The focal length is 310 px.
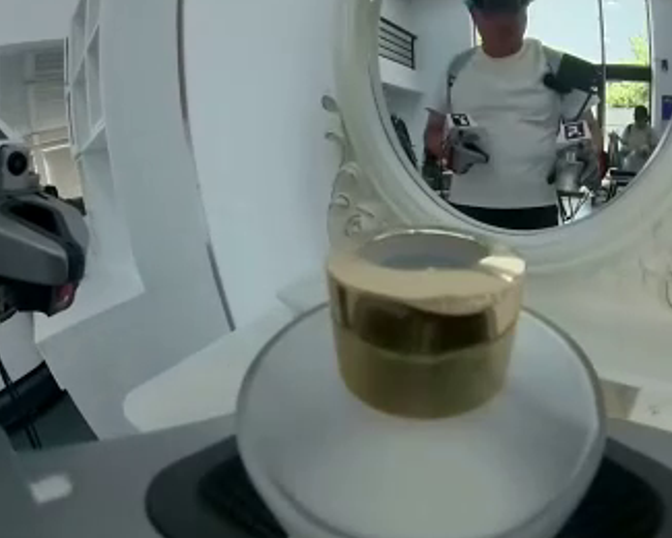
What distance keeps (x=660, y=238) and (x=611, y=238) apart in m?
0.07

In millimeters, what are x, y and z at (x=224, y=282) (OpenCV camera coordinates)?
(-411, 49, 1178)

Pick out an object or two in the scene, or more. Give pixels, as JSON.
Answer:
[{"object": "small bottle", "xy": [422, 454]}, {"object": "mirror", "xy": [528, 50]}]

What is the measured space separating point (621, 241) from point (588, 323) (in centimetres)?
12.0

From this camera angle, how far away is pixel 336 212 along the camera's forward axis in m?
0.58

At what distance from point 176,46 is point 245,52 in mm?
433

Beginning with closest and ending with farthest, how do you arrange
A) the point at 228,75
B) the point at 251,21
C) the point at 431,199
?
the point at 431,199 < the point at 251,21 < the point at 228,75

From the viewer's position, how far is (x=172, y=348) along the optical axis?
1080 mm

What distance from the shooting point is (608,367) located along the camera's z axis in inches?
9.60

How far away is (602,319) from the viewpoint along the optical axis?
310mm

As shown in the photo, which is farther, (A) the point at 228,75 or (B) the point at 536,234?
(A) the point at 228,75

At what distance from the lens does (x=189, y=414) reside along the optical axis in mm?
455

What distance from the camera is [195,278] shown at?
3.661 feet

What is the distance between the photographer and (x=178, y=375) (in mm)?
540

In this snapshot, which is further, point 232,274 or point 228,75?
point 232,274

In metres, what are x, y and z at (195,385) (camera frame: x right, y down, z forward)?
(-0.240, 0.190, 0.514)

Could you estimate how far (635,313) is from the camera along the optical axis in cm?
28.1

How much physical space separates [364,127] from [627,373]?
501 millimetres
